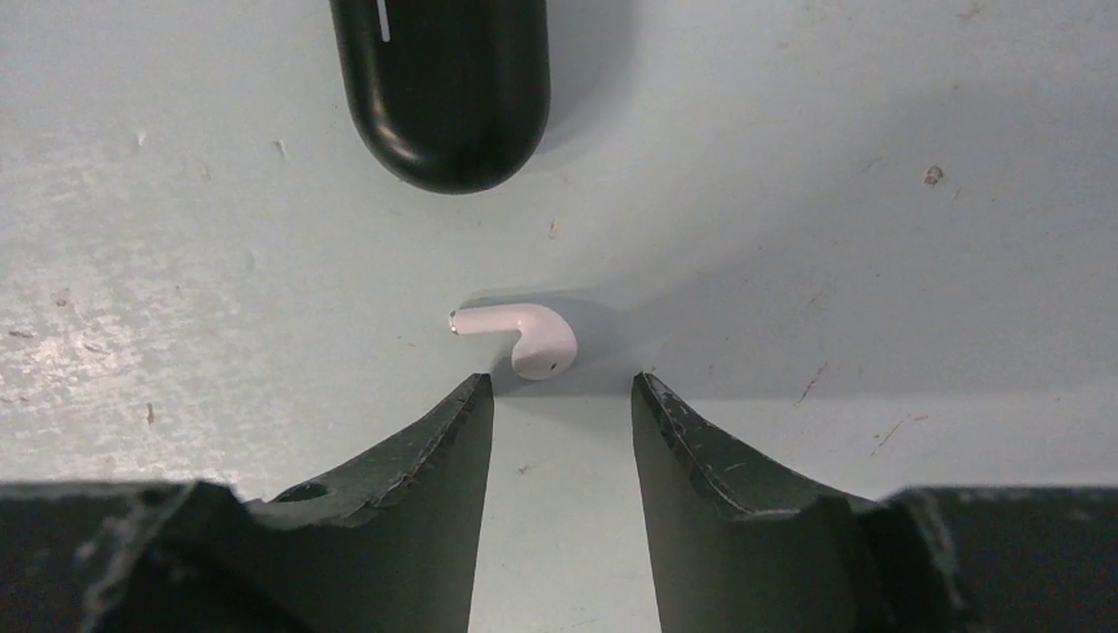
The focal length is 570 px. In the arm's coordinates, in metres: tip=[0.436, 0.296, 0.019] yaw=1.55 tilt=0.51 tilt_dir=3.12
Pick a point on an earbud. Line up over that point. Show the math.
Earbud: at (545, 350)
Going straight down, the gripper lands at: (561, 381)
Error right in the picture ≈ -0.004 m
Error up in the picture ≈ 0.009 m
Picture right, in the arm's axes = (cos(yaw), sin(yaw)) = (cos(1.55), sin(1.55)) = (0.021, 1.000)
Picture up, in the arm's axes = (-sin(yaw), cos(yaw)) = (-1.000, 0.021)
Move = error right · picture right + error up · picture up = -0.004 · (0.021, 1.000) + 0.009 · (-1.000, 0.021) = (-0.009, -0.004) m
Goal = tip + move = (0.436, 0.296) + (-0.009, -0.004) = (0.427, 0.292) m
Length of the move = √((-0.009)² + (-0.004)²) = 0.010 m
Lined up before moving (within 0.02 m)? 0.010 < 0.02, so yes
